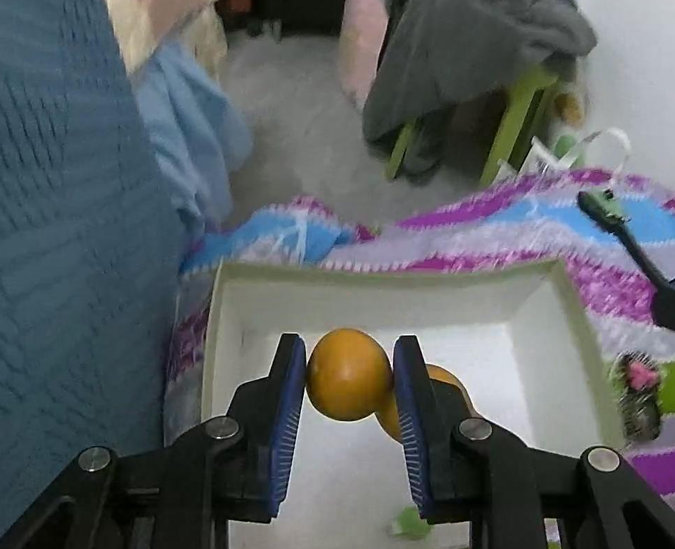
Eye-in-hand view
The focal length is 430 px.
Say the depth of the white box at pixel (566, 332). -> roughly 28.0 cm
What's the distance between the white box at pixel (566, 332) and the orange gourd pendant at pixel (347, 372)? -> roughly 23.4 cm
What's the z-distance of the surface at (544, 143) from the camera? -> roughly 89.3 cm
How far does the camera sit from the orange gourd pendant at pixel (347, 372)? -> roughly 11.5 cm
